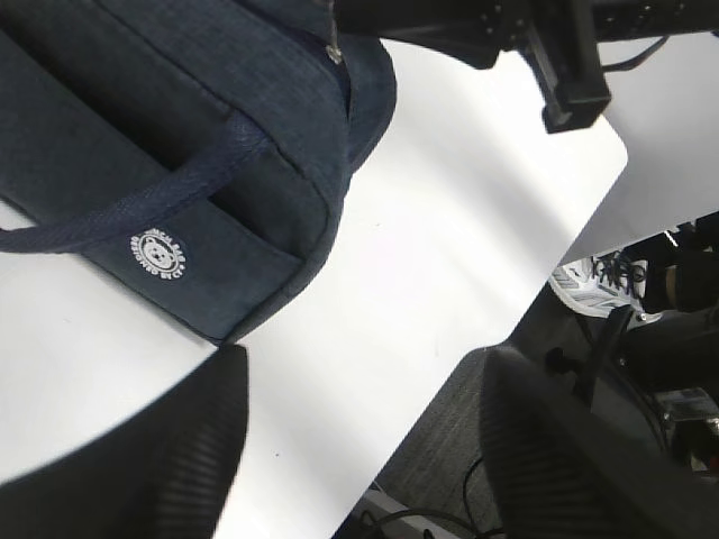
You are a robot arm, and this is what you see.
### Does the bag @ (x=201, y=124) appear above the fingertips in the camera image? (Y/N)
Y.

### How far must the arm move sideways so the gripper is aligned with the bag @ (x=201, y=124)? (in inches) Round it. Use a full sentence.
Lining my fingers up with the bag @ (x=201, y=124) takes a sideways move of 3 inches to the left.

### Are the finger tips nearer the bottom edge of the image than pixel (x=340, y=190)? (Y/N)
Y.

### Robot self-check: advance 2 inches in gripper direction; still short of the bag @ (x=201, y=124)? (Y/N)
Y

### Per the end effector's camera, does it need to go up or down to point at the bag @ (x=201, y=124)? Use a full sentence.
Per the wrist feed, pointing the jaws at the bag @ (x=201, y=124) needs a move up.

